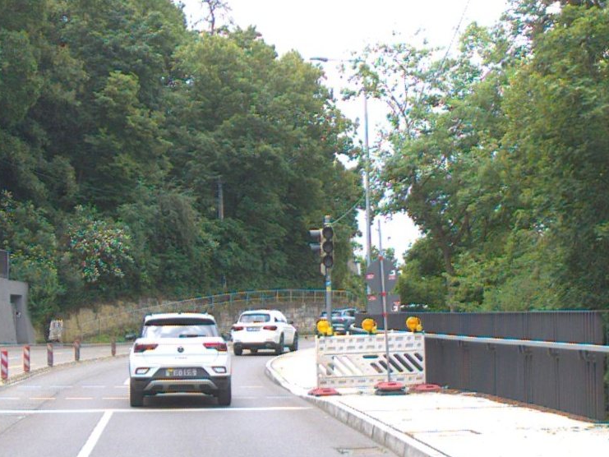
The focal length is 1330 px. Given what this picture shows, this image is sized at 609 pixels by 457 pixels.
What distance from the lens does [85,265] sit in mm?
66780

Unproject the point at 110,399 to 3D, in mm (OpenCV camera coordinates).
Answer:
(-3717, 3113, 25255)

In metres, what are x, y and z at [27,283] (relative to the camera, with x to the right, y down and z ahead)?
(-13.11, 2.47, 62.52)

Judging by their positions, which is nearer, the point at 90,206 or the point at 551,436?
the point at 551,436

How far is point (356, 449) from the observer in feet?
50.6

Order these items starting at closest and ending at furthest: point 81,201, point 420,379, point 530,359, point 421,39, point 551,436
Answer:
point 551,436 → point 530,359 → point 420,379 → point 421,39 → point 81,201

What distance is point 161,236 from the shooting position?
2940 inches

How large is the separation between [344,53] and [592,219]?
23789 millimetres

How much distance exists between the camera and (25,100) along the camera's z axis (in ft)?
205

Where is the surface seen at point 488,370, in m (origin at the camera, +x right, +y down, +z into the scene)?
(3.05, 2.24, 21.94)

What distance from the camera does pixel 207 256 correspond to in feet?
258

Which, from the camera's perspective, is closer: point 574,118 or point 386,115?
point 574,118

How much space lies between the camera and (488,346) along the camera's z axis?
72.1 feet

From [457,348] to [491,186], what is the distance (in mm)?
16230

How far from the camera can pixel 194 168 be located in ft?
260

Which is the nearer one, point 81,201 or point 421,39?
point 421,39

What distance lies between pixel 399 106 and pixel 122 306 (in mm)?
29658

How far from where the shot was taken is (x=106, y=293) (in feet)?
230

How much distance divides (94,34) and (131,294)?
15.2m

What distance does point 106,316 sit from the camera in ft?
228

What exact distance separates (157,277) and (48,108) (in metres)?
10.7

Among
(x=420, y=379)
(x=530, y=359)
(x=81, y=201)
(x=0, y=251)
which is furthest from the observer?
(x=81, y=201)

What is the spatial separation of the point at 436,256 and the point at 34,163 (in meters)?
27.3
